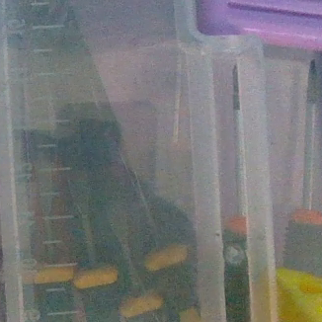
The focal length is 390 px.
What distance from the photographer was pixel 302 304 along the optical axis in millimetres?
82

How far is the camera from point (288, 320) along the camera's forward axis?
0.294 feet

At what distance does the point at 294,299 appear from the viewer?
0.086 m

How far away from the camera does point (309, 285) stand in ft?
0.286

